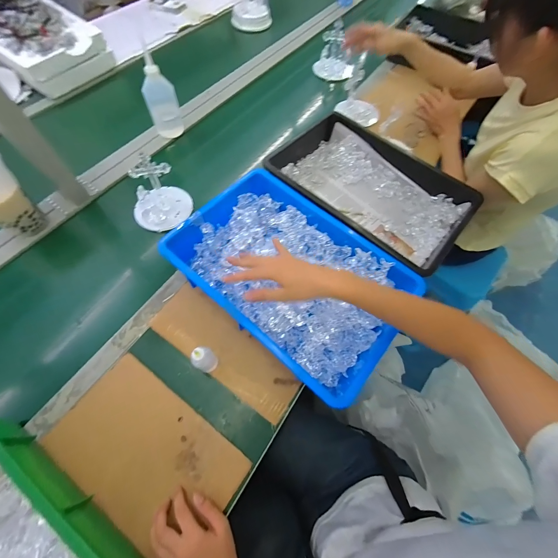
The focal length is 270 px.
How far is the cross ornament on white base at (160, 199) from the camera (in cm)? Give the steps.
Opposite edges: (149, 156), (149, 231)
True size ≈ 16.8 cm
Apparent size = 231 - 156 = 75 px
Distance from the camera = focal length * true size / apparent size = 270 * 16.8 / 75 = 60.5 cm
